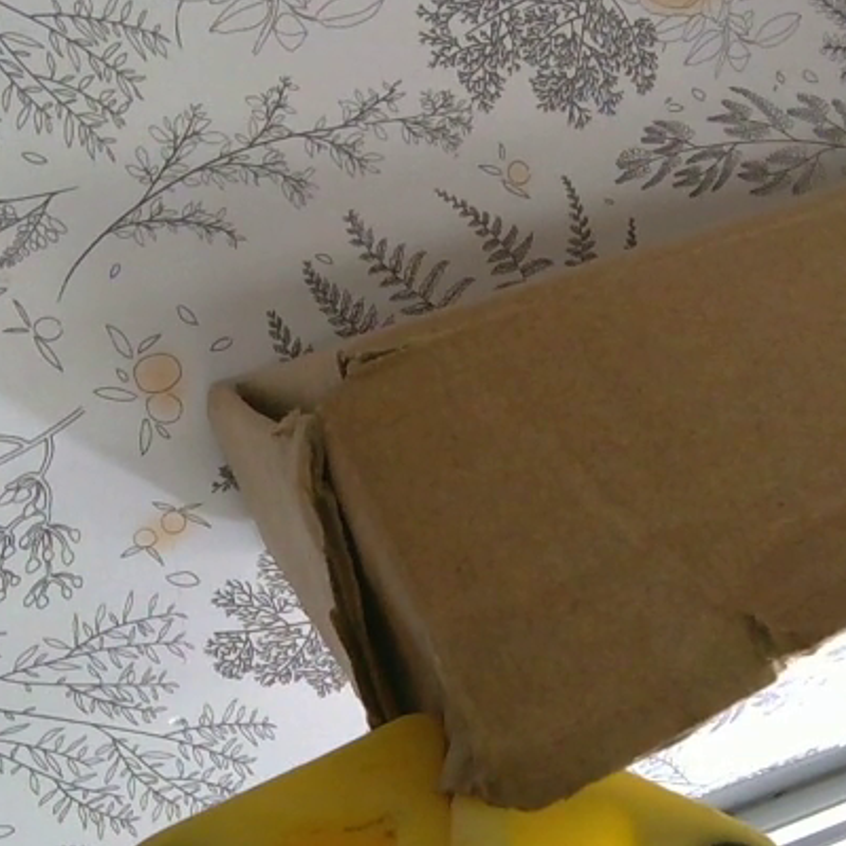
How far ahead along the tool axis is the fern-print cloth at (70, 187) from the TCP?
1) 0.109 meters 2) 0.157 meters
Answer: 2
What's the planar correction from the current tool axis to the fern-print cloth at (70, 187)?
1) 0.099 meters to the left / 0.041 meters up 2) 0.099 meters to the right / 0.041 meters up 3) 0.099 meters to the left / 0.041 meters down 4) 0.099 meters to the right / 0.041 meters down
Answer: 1
